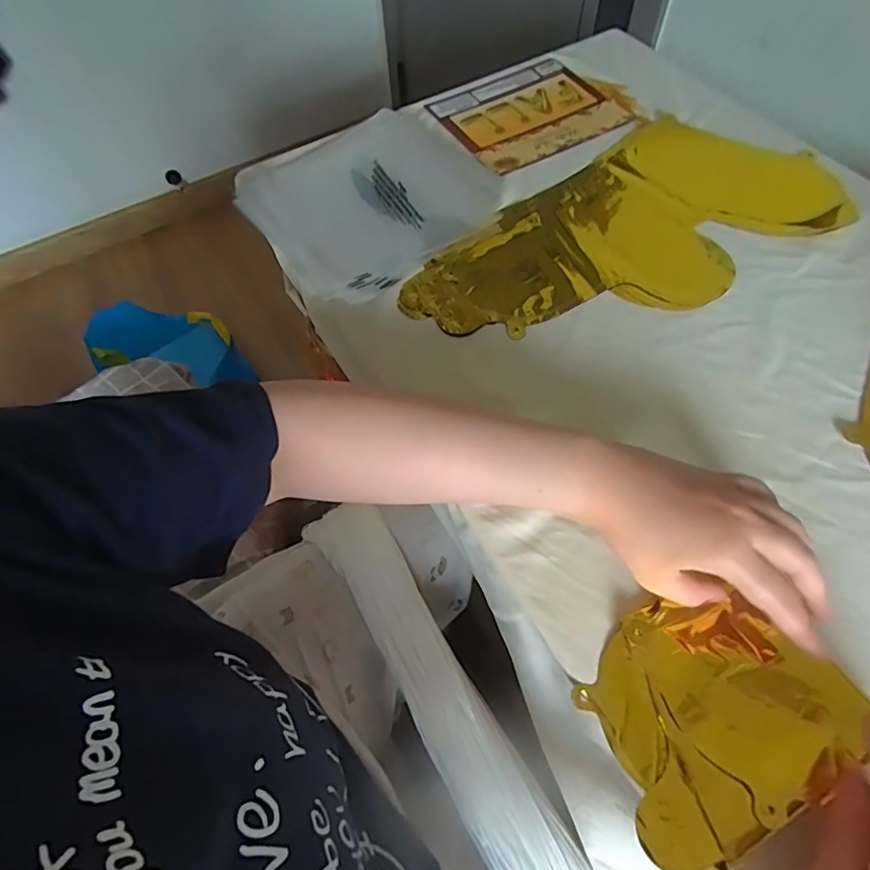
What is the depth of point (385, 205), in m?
0.567
